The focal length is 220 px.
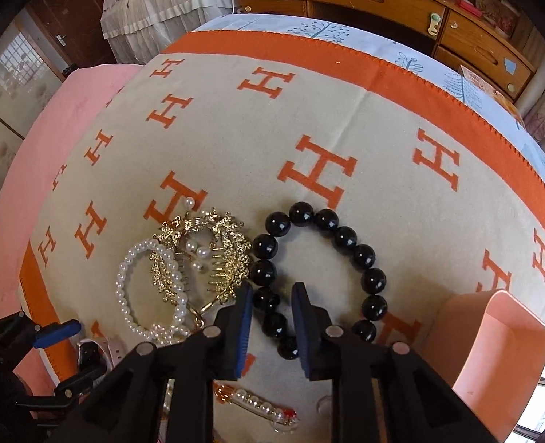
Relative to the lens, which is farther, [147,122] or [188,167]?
[147,122]

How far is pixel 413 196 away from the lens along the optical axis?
0.136m

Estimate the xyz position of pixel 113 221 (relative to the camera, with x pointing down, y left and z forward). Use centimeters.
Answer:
(-0.2, 14.4, 16.5)

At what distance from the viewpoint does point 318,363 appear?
0.063 m

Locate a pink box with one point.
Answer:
[497, 348]

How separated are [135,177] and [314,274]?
175 mm

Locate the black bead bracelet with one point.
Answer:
(344,235)

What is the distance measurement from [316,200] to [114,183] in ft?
0.626

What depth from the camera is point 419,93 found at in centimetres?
16.7

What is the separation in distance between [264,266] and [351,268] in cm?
5.2

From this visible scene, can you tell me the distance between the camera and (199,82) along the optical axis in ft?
0.680

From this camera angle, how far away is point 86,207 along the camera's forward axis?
178 millimetres

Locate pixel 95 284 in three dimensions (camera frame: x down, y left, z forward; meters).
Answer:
(0.055, 0.161, 0.148)

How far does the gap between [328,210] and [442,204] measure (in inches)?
3.70

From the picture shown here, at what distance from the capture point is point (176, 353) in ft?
0.213

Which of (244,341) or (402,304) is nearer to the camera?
(244,341)

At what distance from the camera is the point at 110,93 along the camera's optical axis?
19.40 inches

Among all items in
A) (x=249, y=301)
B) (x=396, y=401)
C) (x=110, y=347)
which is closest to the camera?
(x=396, y=401)

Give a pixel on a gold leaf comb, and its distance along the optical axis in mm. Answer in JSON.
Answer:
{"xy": [237, 260], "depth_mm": 136}

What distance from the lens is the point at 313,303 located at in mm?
124
